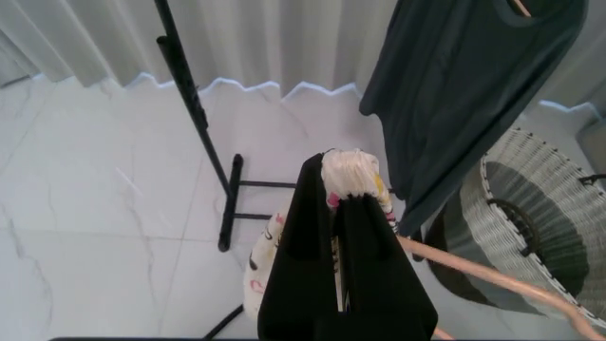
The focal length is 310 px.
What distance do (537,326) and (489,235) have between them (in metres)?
0.534

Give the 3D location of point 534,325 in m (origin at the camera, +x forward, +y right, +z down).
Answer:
(1.016, 0.773, 0.518)

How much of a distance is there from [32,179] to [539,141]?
5.891ft

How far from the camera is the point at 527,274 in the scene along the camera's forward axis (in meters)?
0.709

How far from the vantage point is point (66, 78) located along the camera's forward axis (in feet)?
4.812

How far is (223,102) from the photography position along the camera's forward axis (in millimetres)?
1453

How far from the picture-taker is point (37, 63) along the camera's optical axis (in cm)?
137.2

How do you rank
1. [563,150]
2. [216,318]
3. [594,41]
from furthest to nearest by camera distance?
[563,150] > [594,41] > [216,318]

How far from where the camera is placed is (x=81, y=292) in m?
1.012

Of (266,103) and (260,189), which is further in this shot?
(266,103)

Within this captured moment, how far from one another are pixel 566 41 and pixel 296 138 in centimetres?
105.6

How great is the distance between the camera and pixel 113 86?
4.801 feet

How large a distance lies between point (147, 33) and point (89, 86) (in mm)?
447

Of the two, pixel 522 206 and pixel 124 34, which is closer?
pixel 522 206

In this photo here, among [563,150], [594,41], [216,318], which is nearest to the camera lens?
[216,318]

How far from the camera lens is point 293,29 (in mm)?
1240

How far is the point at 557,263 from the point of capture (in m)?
0.924

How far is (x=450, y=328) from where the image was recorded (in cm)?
100.6

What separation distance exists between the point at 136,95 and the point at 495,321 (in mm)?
1728

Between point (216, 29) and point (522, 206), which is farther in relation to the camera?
point (216, 29)

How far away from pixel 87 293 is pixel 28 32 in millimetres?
1094

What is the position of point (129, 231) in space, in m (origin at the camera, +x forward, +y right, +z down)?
(1.131, -0.646, 0.227)

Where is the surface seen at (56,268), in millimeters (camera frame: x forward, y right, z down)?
(1045, -856, 340)
